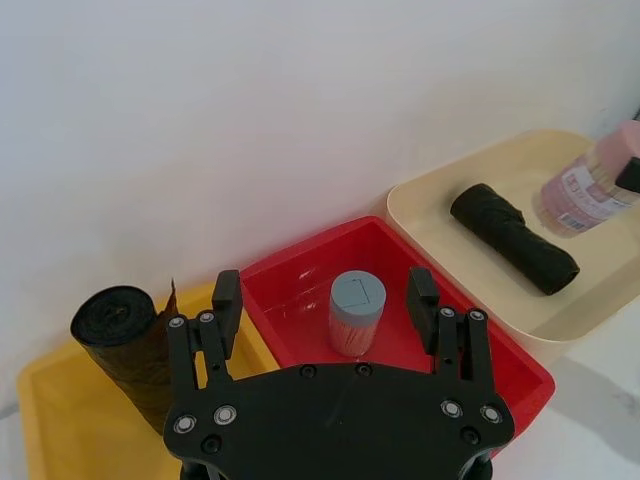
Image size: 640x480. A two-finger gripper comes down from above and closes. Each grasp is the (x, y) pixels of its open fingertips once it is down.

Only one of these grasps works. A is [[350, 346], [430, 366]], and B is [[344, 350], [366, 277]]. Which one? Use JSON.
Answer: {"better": "B", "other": "slips"}

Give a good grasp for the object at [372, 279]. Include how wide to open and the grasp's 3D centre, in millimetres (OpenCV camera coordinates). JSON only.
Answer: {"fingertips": [[319, 305], [392, 317]], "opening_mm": 71, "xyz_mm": [33, 64, 380]}

